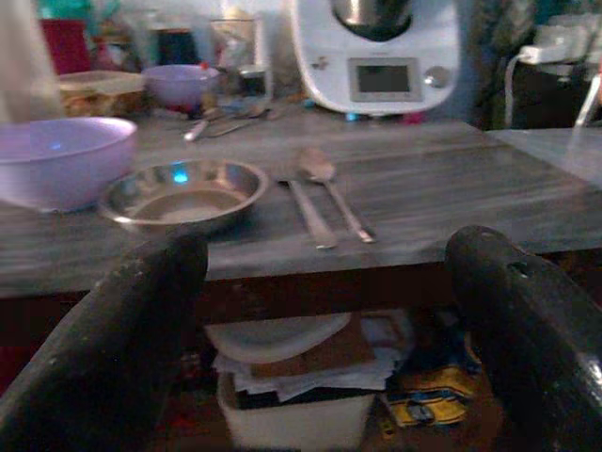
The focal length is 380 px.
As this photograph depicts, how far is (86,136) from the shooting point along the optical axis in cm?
39.5

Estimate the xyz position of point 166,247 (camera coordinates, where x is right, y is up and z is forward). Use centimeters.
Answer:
(-2.9, -0.5, 8.1)

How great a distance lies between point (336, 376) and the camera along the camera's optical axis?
2.373ft

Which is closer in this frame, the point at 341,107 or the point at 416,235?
the point at 416,235

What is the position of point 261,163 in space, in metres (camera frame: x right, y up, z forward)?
(-0.052, 0.074, 0.457)

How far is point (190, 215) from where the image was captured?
336mm

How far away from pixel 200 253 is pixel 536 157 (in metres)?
0.505

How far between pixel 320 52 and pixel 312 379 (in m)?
0.581

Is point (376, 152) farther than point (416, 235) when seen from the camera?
Yes

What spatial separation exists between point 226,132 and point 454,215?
36.7 centimetres

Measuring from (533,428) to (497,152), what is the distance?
0.498m

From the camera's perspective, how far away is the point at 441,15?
0.662 meters

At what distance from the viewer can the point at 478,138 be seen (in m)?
0.548

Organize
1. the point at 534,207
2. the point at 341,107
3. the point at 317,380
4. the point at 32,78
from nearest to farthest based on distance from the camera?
the point at 534,207
the point at 32,78
the point at 341,107
the point at 317,380

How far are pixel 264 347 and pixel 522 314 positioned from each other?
70.8 cm

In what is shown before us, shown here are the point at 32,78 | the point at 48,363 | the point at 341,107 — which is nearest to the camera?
the point at 48,363

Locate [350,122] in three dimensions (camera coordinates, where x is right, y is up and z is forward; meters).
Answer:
(0.075, 0.168, 0.627)

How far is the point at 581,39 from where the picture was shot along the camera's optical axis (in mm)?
641

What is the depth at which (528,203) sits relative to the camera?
0.364 m

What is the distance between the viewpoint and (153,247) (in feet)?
0.260

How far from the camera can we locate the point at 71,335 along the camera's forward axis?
0.059 meters

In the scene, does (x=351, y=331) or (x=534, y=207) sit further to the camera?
(x=351, y=331)

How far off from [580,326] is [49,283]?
31.1cm
